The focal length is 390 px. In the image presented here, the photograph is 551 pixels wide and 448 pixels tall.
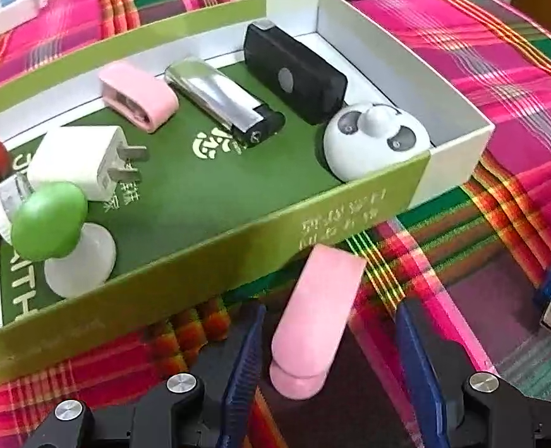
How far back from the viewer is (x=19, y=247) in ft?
0.37

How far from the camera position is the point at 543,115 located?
0.616 ft

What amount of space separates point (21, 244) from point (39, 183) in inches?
1.75

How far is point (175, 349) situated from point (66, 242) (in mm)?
51

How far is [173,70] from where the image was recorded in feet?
0.64

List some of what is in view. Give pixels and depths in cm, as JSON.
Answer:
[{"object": "white plug", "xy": [83, 160], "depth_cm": 14.8}, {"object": "pink clip", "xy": [313, 321], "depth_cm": 11.1}, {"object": "black case", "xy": [294, 72], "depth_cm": 17.1}, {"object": "lighter", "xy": [222, 100], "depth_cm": 17.9}, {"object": "green-and-white shallow box", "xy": [177, 284], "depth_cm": 11.7}, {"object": "panda-faced gadget", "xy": [373, 141], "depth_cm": 14.9}]

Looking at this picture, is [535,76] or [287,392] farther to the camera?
[535,76]

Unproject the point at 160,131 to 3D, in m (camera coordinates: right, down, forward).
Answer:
(-0.057, -0.044, 0.183)

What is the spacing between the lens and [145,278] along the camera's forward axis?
0.11 meters

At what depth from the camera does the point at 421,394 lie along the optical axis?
0.271 feet

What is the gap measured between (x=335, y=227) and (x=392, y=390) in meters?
0.06

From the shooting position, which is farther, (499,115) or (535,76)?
(535,76)

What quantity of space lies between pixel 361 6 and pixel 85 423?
0.30m

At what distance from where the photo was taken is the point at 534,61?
223mm

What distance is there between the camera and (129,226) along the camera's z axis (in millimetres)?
153

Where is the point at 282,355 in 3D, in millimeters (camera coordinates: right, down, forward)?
(1, 38, 109)

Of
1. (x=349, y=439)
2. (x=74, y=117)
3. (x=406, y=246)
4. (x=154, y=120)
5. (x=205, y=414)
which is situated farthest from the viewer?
(x=74, y=117)

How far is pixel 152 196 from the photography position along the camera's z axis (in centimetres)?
16.1
